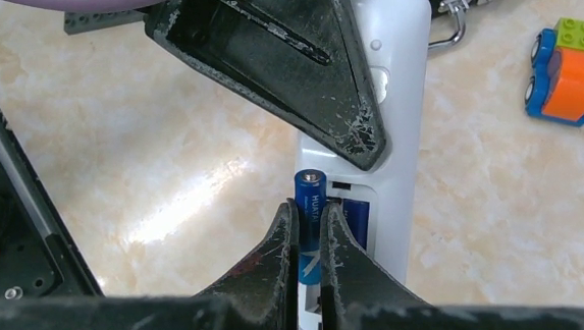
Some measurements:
Question: Which one is deeper in the image, the spot at pixel [334, 164] or the spot at pixel [25, 236]?
1. the spot at pixel [334, 164] 2. the spot at pixel [25, 236]
Answer: 2

Question: Guess how far the spot at pixel [515, 98] is from the lens.
1. 228 mm 2. 411 mm
Answer: 2

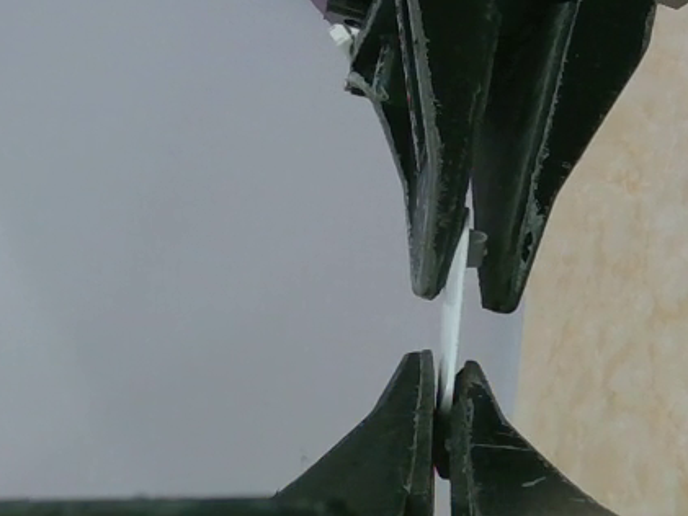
Question: Which one is deeper in the image, the spot at pixel [167, 146] or the spot at pixel [522, 146]?
1. the spot at pixel [167, 146] 2. the spot at pixel [522, 146]
Answer: 1

Question: Guess how far the spot at pixel [540, 221] is from the lens.
1. 308 mm 2. 155 mm 3. 613 mm
Answer: 2

